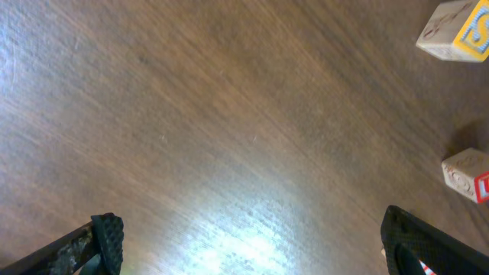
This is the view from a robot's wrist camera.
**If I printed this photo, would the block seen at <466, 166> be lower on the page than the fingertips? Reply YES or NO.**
NO

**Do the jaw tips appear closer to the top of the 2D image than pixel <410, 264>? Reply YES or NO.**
YES

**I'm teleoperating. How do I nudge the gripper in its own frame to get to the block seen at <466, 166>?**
right: 7.5 inches; down: 1.7 inches; forward: 4.3 inches

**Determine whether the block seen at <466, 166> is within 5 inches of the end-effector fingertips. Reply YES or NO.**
NO

